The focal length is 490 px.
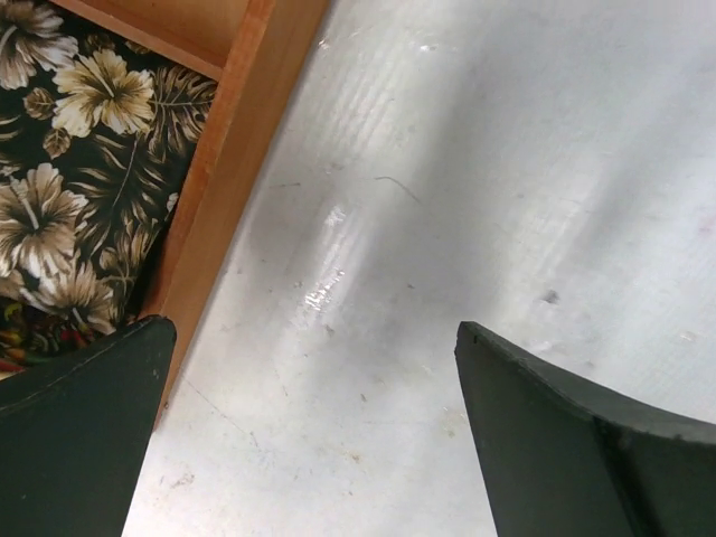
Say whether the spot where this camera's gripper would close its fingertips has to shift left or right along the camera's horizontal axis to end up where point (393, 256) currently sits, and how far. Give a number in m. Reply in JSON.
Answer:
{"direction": "right", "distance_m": 0.028}

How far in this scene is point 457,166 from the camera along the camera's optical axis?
0.570 feet

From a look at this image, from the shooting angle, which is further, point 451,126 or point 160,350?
point 451,126

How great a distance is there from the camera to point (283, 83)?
159 millimetres

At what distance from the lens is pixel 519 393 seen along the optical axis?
0.331ft

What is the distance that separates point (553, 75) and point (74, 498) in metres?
0.175

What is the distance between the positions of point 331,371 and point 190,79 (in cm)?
12.6

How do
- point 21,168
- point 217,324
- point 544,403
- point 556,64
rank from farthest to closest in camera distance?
point 217,324 > point 556,64 > point 21,168 > point 544,403

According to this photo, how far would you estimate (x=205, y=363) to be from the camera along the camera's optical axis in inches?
8.40

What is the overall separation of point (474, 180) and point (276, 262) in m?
0.082

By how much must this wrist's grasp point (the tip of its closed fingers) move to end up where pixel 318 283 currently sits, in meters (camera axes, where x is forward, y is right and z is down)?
(0.046, -0.002, -0.013)

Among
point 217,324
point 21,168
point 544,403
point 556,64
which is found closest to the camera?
point 544,403

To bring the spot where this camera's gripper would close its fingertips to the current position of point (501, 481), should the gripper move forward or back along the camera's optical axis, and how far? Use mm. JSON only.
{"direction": "back", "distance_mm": 38}

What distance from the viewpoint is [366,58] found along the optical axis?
167 millimetres

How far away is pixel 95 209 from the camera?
0.128 m

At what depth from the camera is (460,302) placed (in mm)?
189

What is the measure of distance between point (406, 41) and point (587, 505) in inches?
5.67

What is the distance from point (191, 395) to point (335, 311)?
0.271 ft

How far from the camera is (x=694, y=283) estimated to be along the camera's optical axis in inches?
6.91

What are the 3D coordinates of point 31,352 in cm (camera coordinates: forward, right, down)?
(13.7, -9.7, 2.5)

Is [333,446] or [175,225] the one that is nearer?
[175,225]

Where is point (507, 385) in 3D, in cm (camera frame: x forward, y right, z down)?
(10.7, 3.2, 2.6)

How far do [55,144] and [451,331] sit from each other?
148mm

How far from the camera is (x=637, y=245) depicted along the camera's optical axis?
17.4cm

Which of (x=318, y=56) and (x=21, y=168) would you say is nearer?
(x=21, y=168)

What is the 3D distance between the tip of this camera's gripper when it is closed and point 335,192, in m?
0.058

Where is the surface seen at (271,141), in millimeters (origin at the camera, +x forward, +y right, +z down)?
(179, -32, -47)
